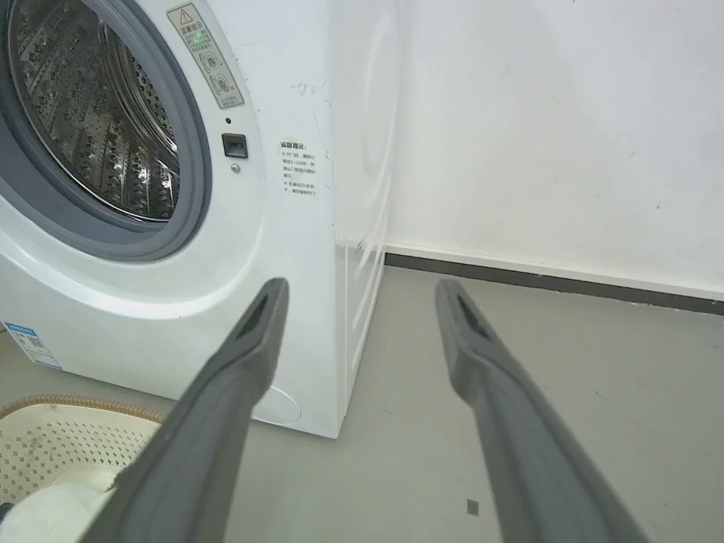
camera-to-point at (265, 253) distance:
39 cm
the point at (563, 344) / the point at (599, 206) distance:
31 cm
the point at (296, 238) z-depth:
37 cm
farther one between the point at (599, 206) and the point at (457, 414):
The point at (599, 206)
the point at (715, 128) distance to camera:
67 cm
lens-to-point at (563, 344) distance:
81 cm
